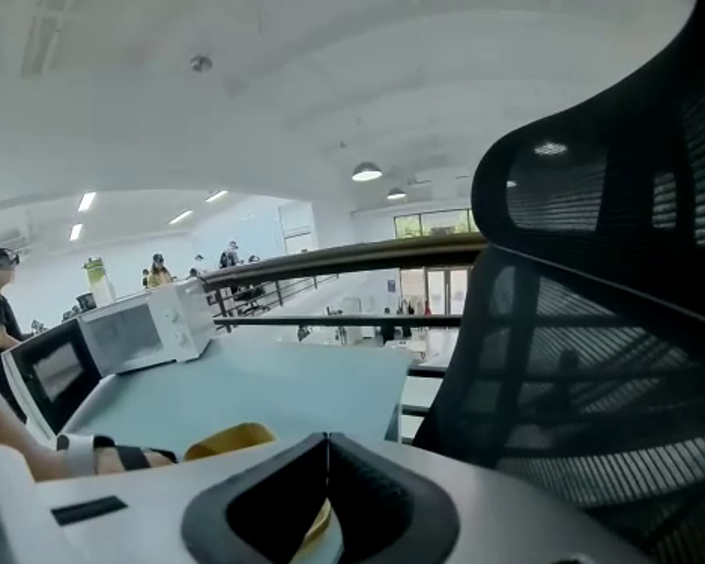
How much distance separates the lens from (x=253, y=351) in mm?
655

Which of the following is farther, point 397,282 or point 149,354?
point 397,282

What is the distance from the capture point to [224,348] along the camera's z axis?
0.704 m

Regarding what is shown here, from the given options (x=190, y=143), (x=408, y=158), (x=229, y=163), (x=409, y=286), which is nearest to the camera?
(x=190, y=143)

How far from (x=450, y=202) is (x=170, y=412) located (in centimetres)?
735.6

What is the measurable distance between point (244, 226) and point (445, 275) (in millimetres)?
6223

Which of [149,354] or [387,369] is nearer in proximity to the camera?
[387,369]

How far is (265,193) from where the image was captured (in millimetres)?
3931

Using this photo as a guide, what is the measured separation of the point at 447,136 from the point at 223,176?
4.367 m

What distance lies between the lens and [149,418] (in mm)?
330

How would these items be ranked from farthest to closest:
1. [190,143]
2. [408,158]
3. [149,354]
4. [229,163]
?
1. [408,158]
2. [229,163]
3. [190,143]
4. [149,354]

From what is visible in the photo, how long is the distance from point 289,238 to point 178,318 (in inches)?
215.08

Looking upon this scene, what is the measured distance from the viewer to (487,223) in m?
0.268

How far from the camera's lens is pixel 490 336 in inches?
10.68

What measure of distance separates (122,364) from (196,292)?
15.37 inches

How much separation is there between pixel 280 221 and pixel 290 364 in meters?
5.757

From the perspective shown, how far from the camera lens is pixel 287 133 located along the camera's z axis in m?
3.998

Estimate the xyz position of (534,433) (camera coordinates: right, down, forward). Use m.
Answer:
(0.180, 0.135, 0.158)

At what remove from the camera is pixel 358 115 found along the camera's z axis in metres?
3.871

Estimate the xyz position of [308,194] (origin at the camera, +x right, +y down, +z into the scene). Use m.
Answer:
(-0.958, -1.999, 5.073)

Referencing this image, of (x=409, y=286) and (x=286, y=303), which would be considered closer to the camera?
(x=286, y=303)

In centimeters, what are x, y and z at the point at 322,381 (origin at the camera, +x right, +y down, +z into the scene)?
(-6.3, 21.3, 45.6)

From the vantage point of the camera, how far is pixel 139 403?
1.248 feet
